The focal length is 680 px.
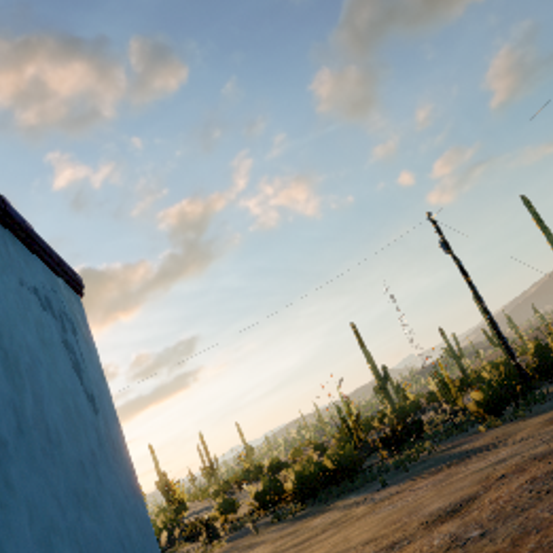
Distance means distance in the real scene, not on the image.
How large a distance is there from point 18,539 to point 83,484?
1.92m

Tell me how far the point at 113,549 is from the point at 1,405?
2.29 meters

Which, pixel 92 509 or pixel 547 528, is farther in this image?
pixel 547 528

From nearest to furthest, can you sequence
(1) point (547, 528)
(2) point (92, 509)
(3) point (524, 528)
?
1. (2) point (92, 509)
2. (1) point (547, 528)
3. (3) point (524, 528)

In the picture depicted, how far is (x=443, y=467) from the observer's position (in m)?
21.8

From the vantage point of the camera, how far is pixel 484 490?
45.0 feet

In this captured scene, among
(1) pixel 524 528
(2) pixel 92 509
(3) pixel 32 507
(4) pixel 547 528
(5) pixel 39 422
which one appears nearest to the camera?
(3) pixel 32 507

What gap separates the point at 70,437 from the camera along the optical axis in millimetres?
6367

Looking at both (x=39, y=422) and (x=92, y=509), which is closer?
(x=39, y=422)

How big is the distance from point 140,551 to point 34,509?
10.0 feet

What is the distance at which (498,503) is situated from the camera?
11694mm

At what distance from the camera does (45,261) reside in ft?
25.5

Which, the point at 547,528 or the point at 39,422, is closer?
the point at 39,422

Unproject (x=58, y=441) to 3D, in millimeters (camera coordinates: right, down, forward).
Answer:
(-1810, 1277, 5910)

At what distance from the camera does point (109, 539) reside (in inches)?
256

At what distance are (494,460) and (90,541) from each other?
43.5 feet

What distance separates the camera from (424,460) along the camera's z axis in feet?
86.9

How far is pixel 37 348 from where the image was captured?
6232 mm

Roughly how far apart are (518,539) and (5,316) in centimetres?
669

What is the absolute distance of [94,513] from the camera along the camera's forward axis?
247 inches

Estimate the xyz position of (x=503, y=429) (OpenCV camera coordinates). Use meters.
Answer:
(7.66, 4.83, 25.06)

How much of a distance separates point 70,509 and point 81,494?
17.7 inches

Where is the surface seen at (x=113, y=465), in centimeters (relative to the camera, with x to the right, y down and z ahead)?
(-176, 190, 774)
